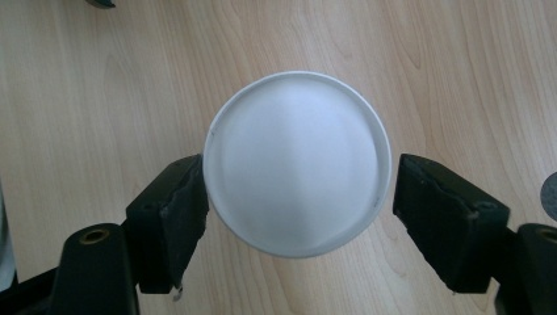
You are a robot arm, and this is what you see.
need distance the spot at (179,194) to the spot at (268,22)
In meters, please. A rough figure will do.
0.24 m
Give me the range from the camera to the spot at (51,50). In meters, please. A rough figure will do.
0.28 m
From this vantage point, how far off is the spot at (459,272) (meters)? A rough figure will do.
0.07 m
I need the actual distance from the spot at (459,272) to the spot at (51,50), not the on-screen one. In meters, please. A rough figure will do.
0.36 m
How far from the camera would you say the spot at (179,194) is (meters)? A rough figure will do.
0.07 m
